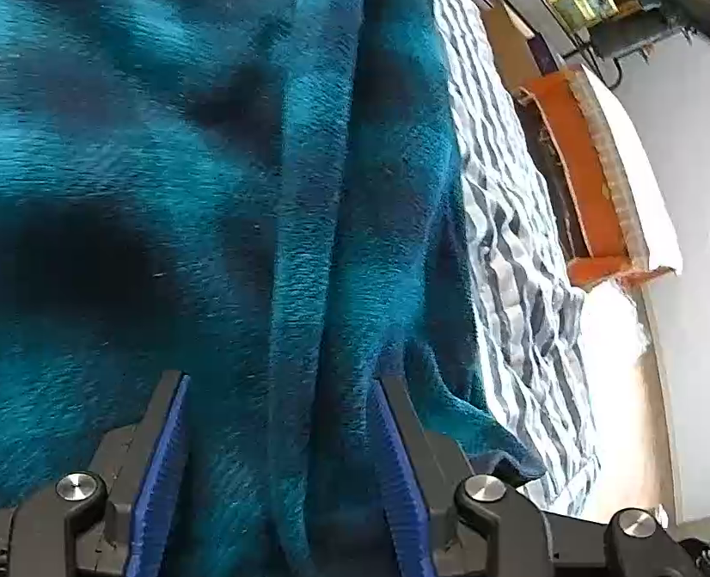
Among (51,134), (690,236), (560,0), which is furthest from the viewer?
(690,236)

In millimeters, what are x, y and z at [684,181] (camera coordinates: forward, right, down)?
(2933, 2206, -645)

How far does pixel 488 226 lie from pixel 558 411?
0.148 m

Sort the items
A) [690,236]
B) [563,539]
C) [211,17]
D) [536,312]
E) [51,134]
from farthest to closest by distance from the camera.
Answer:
[690,236] → [536,312] → [211,17] → [51,134] → [563,539]

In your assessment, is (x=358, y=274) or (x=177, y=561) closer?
(x=177, y=561)

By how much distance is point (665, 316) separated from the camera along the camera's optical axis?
320.0 cm

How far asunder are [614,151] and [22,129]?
1.862m

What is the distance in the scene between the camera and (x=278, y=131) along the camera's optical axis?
0.523ft

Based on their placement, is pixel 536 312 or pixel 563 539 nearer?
pixel 563 539

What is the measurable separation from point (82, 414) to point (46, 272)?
0.033 meters

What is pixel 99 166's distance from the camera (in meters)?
0.112

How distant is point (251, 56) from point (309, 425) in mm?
115

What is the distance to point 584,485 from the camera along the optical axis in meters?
0.362

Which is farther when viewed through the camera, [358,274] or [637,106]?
[637,106]

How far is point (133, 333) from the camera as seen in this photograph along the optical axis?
11.7 centimetres

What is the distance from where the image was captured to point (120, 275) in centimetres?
11.6

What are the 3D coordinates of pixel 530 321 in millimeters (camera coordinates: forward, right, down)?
(331, 115, 22)

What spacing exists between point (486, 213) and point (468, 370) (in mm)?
132

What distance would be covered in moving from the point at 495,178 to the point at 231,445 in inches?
10.92

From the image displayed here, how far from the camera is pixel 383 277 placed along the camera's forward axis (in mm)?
162

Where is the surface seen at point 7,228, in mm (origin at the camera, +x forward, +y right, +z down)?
(93, -73, -12)

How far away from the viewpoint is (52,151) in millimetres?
102

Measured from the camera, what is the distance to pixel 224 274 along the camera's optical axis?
13.8 cm
